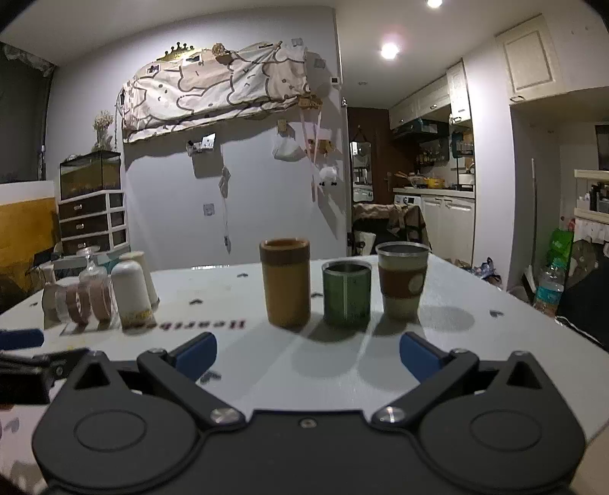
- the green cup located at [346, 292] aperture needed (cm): 6.8
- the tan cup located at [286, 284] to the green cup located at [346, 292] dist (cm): 8.5
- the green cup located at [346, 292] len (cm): 10.5
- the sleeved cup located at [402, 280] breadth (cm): 6.7
